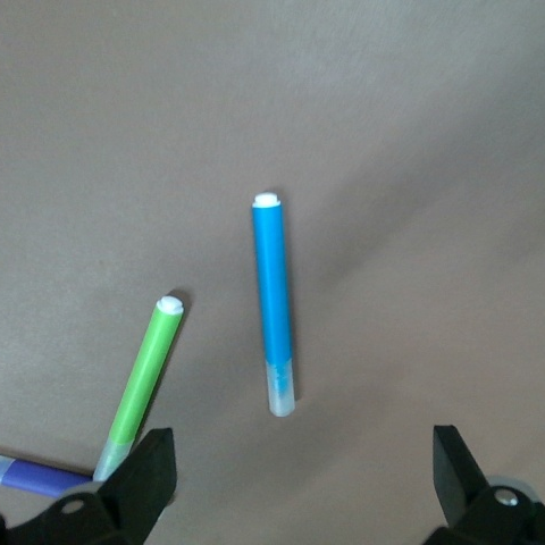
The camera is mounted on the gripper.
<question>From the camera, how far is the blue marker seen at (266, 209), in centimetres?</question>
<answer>22.9 cm</answer>
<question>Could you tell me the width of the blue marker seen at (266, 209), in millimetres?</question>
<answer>16 mm</answer>
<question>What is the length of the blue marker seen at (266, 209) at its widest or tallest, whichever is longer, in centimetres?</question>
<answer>13.3 cm</answer>
